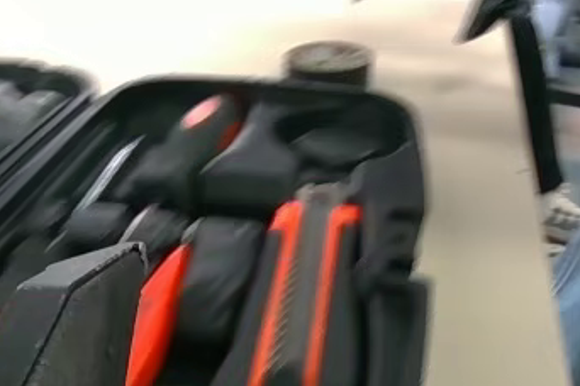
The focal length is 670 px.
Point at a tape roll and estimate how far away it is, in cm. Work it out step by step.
Position in the image: (324, 61)
Endpoints: (287, 57), (370, 66)
Size in the image = sqrt((370 - 287)**2 + (66 - 57)**2) = 83 px
Actual size ~ 4.7 cm
Depth = focal length * actual size / size in the image = 670 * 4.7 / 83 = 37.9 cm
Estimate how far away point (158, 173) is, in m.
0.242
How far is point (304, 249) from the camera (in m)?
0.212
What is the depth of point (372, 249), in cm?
20.5
